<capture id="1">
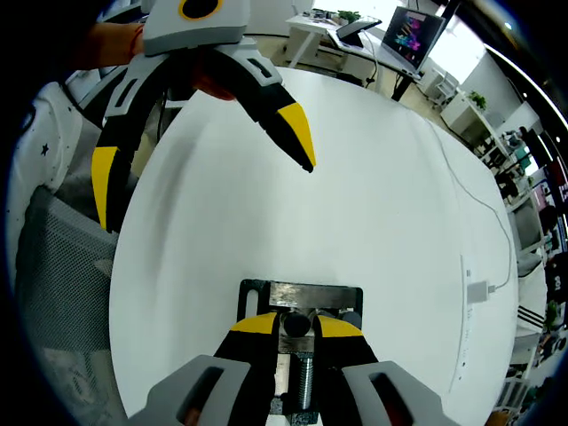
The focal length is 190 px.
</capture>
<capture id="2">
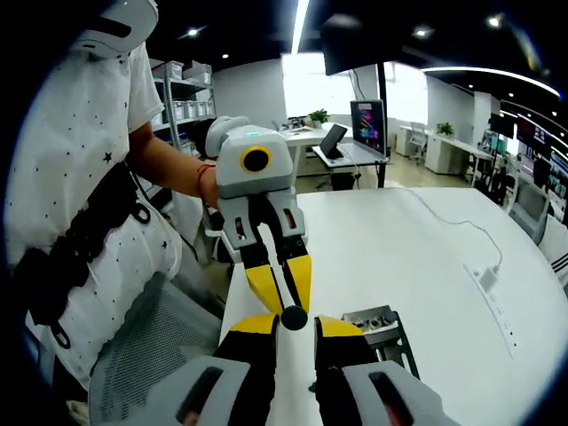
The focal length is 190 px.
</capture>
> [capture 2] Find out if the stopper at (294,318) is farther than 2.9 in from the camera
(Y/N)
Y
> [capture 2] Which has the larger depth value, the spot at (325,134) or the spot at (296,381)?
the spot at (325,134)
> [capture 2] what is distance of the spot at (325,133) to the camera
around 81.9 in
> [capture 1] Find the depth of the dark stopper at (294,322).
around 4.5 in
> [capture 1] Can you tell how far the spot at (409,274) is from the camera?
around 8.8 in
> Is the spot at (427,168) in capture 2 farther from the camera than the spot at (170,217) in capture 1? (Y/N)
Y
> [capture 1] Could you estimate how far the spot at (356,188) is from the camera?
around 9.9 in
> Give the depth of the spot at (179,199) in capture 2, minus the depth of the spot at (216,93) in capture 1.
23.8 in
